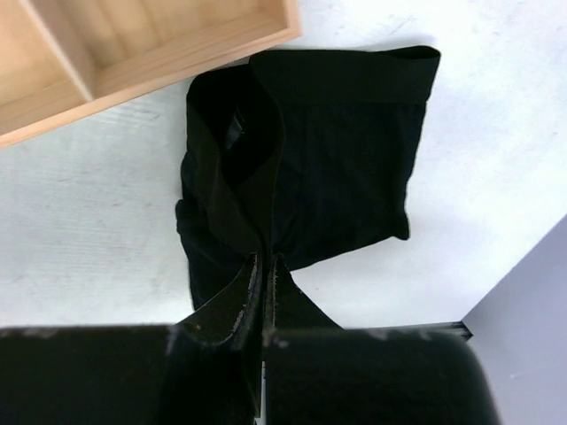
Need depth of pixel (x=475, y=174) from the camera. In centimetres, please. 38.8 cm
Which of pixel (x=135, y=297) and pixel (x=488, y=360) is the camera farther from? pixel (x=488, y=360)
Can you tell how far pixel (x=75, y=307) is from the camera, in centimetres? 32.8 cm
